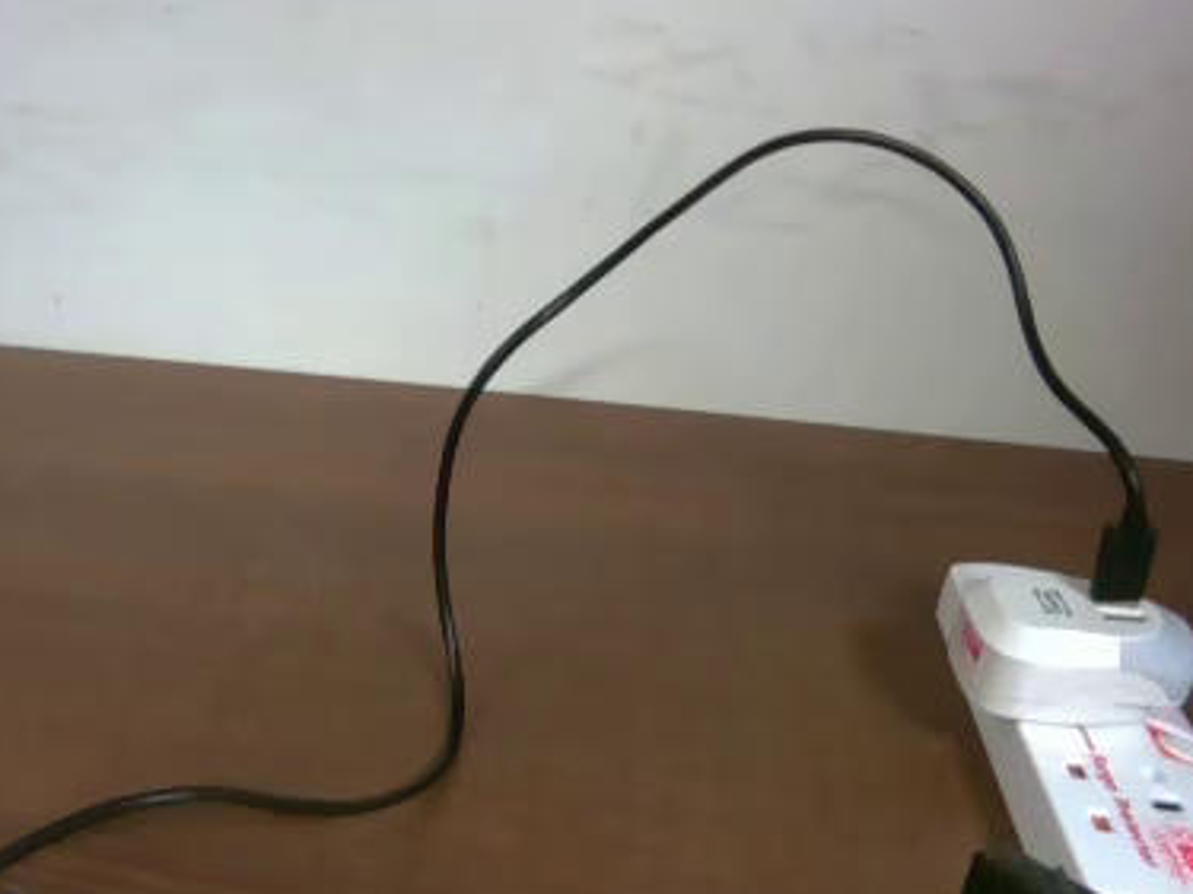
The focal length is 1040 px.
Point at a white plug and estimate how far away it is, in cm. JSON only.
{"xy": [1067, 660], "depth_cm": 33.0}
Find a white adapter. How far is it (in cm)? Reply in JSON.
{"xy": [1124, 803], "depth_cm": 30.9}
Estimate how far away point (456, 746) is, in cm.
35.5
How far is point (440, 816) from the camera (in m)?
0.33
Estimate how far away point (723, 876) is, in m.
0.31
